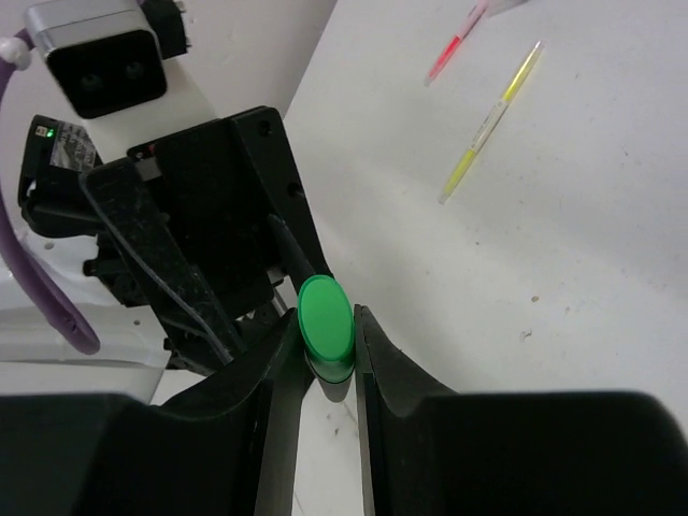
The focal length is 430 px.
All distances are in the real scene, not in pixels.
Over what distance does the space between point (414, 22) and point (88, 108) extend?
1.379 ft

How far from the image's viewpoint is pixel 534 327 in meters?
0.31

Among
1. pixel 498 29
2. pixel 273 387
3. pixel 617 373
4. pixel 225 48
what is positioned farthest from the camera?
pixel 225 48

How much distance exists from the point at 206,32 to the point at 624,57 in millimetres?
568

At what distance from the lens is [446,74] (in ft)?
1.41

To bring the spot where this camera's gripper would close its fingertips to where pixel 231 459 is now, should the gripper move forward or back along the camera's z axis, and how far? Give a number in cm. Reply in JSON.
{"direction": "back", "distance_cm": 9.4}

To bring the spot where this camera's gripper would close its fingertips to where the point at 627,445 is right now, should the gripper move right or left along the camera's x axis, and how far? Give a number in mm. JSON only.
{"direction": "right", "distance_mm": 26}

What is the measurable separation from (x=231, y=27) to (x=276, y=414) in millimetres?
706

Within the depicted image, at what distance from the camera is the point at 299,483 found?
476 mm

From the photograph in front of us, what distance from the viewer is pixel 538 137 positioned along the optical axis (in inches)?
13.24

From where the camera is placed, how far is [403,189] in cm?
44.5

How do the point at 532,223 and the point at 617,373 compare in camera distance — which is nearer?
the point at 617,373

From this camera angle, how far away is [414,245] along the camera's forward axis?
1.372 ft

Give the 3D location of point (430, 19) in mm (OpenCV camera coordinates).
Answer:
(93, -266, 464)

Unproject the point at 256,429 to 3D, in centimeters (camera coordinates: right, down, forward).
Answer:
(-1.5, 2.7, 6.9)

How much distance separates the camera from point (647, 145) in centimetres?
27.3

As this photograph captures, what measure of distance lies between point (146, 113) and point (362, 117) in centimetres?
37.5

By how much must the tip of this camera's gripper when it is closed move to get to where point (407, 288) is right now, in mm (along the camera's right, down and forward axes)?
(65, 8, 264)

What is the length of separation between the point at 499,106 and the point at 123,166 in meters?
0.32

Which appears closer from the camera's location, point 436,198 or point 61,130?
point 61,130

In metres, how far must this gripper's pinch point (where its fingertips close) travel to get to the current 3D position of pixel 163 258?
0.08

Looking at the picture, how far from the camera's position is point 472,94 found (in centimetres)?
39.8

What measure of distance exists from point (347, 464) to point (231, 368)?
1.243 feet

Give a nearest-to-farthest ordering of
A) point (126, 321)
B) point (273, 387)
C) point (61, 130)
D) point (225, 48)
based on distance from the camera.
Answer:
point (273, 387) < point (61, 130) < point (126, 321) < point (225, 48)

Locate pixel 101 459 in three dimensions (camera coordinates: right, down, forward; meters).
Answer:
(-0.019, 0.015, 0.033)

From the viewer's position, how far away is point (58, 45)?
15.0cm
